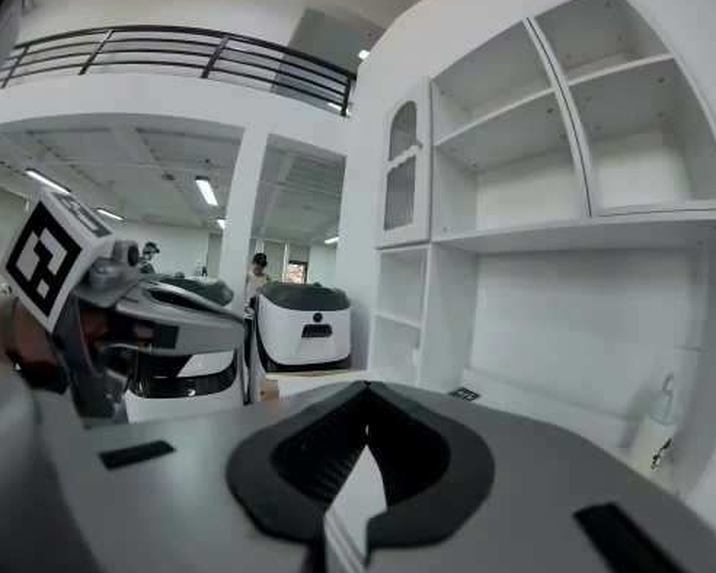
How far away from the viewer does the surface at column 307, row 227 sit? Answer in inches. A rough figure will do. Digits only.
179
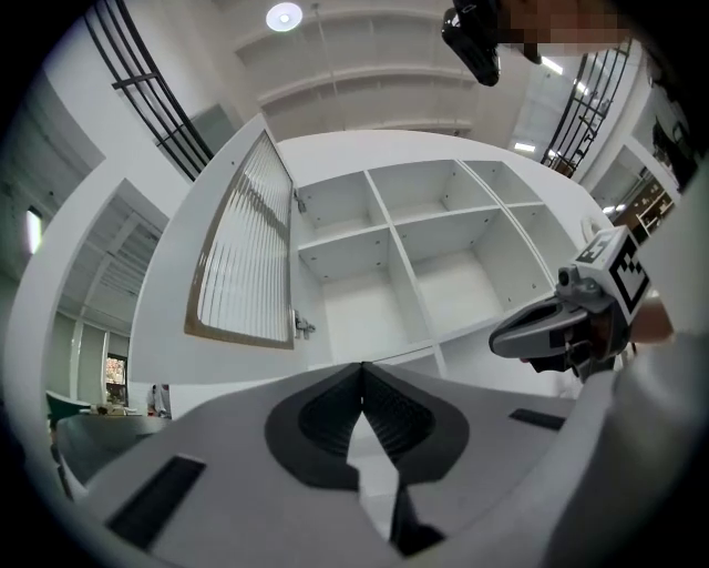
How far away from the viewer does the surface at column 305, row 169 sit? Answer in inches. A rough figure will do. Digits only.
43
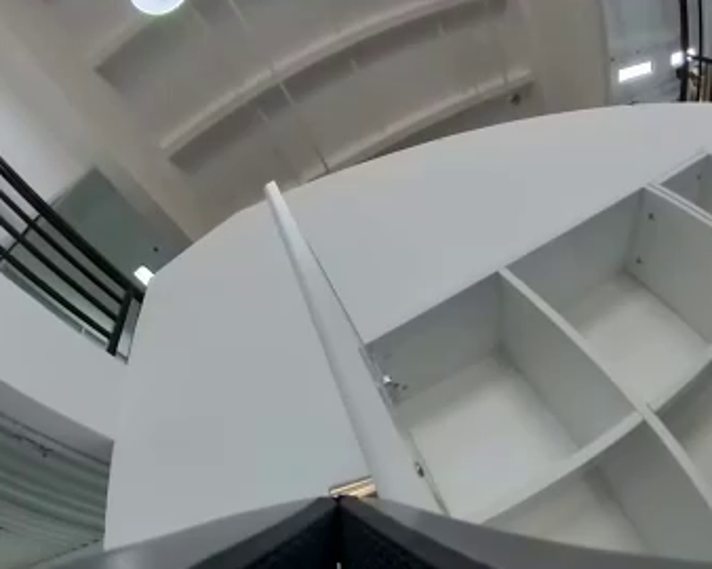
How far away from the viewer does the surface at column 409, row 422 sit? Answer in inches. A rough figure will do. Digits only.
25
